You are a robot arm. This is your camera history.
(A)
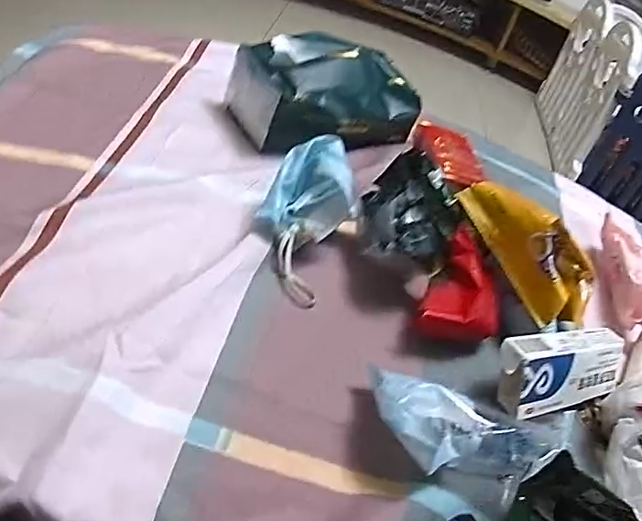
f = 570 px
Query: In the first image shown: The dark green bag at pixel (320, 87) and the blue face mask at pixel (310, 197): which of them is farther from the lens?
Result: the dark green bag
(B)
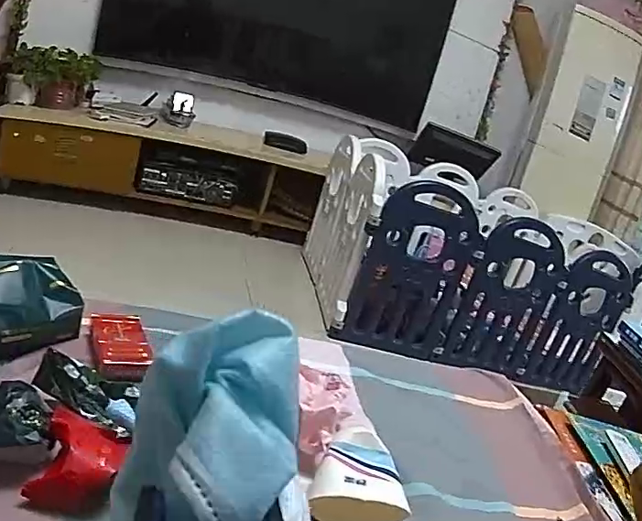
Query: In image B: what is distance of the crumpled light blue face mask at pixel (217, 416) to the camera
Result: 105 millimeters
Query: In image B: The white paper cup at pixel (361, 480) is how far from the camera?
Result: 449 millimeters
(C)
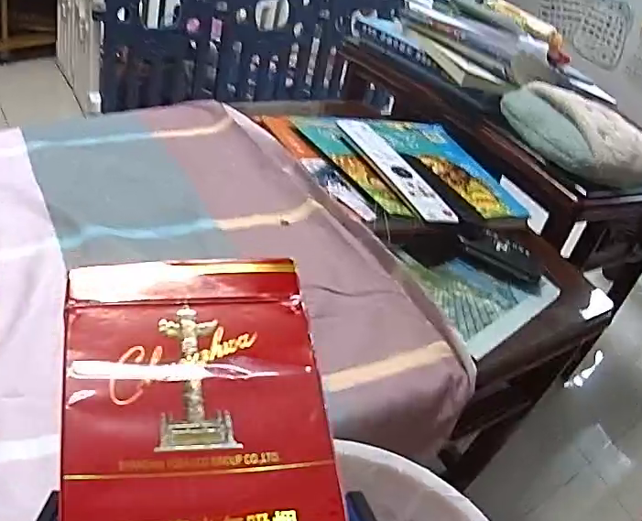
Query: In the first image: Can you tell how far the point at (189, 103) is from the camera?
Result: 504 millimeters
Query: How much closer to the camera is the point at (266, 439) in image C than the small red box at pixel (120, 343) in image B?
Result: 438 millimeters
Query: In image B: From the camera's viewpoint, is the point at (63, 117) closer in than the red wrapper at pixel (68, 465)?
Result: no
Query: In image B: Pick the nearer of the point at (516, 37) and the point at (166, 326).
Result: the point at (166, 326)
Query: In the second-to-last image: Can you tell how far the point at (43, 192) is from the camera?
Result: 2328 millimeters
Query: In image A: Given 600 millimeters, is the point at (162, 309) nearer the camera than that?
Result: yes
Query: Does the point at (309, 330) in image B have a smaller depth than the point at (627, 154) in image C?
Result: no
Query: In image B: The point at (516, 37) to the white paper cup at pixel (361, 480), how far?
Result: 3068 millimeters
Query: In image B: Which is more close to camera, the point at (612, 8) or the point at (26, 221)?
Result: the point at (26, 221)
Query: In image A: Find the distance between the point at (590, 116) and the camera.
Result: 1641 millimeters
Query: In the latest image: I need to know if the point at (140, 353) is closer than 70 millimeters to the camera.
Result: no
